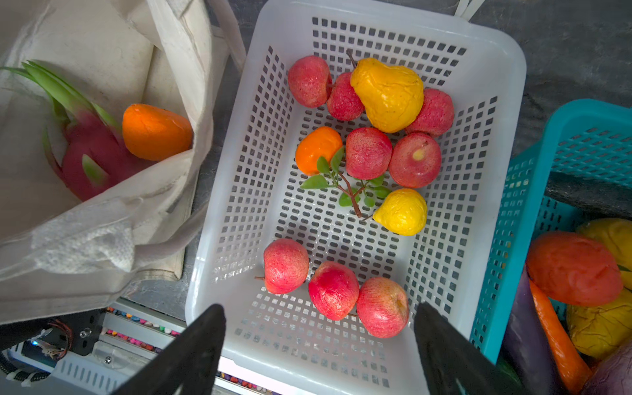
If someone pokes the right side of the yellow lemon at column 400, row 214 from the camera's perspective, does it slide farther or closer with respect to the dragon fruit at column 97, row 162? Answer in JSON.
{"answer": "closer"}
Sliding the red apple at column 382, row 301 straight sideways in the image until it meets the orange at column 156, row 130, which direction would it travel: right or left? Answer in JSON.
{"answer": "left"}
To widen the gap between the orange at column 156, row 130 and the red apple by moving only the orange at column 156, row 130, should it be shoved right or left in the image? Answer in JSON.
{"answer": "left"}
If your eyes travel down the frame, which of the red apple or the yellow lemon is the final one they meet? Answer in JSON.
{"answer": "the red apple"}
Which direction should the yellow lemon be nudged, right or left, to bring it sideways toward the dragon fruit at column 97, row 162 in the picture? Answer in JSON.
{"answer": "left"}
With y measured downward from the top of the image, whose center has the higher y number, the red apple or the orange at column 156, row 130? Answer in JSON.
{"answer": "the red apple"}
